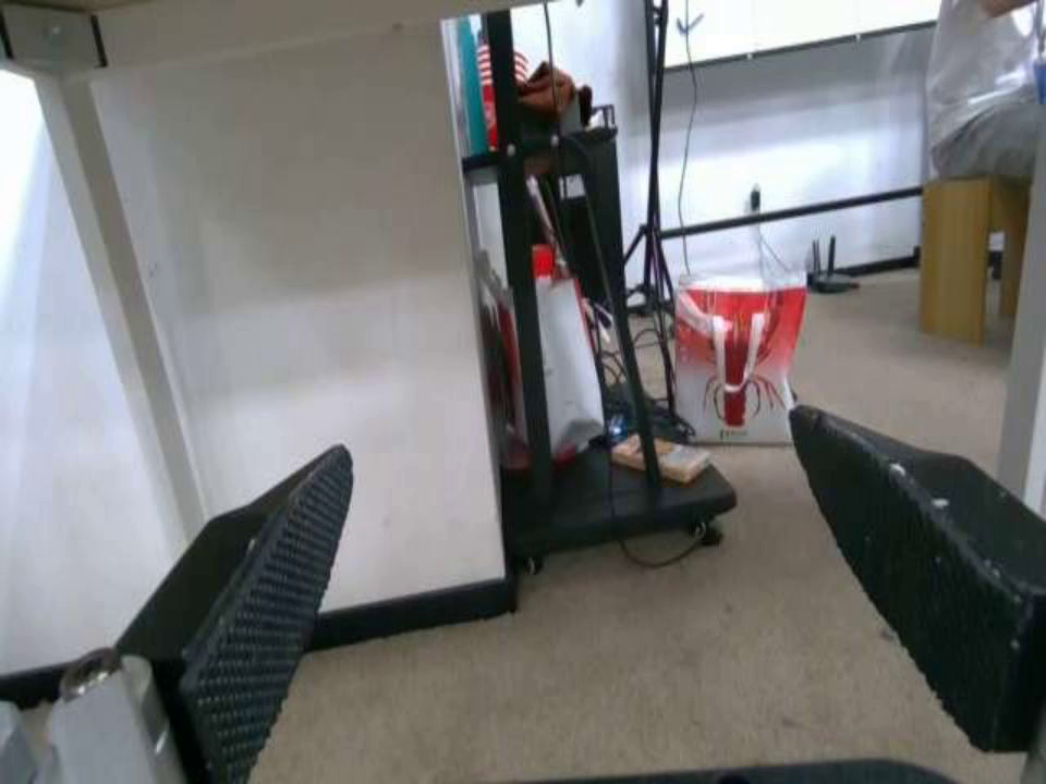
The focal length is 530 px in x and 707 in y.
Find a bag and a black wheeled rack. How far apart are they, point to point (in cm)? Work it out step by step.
Bag: pixel (739, 322), depth ≈ 125.0 cm
Black wheeled rack: pixel (586, 502), depth ≈ 99.9 cm
Gap across the image ≈ 47.8 cm
Depth gap = 125.0 - 99.9 = 25.1 cm
Straight-line distance = √(gap across the image² + depth gap²) = √(47.8² + 25.1²) = 54.0 cm
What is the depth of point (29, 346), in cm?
76.6
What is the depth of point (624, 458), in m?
1.113
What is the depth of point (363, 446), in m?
0.827
